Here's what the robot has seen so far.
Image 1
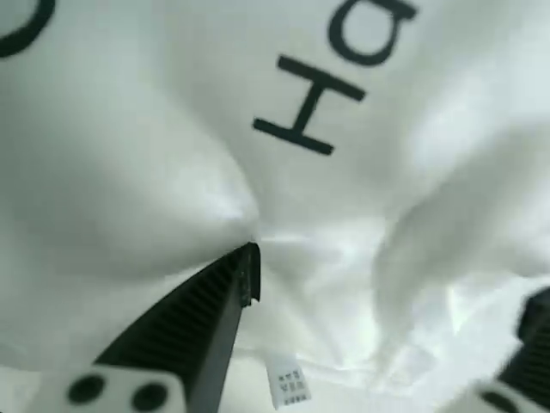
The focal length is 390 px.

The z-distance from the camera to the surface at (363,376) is 19 cm.
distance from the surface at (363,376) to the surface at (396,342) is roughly 3 cm
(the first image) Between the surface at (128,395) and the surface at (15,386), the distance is 20 cm.
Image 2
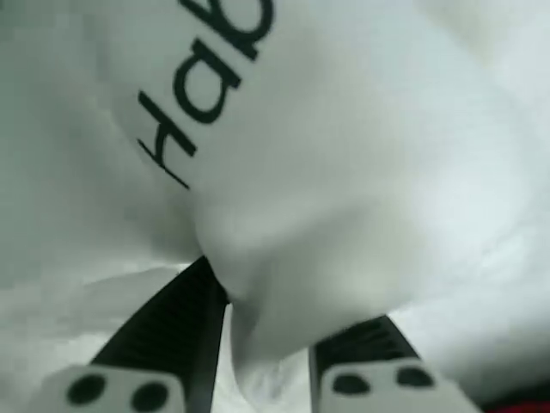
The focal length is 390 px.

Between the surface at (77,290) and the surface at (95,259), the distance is 2 cm.
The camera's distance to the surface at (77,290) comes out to 16 cm.
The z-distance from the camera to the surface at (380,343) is 11 cm.
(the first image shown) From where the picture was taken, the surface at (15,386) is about 21 cm away.
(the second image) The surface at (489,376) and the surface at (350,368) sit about 10 cm from each other.
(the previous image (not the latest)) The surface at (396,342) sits 17 cm from the camera.
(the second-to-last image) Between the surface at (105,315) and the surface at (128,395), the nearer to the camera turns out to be the surface at (128,395).
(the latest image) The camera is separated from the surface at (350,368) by 9 cm.
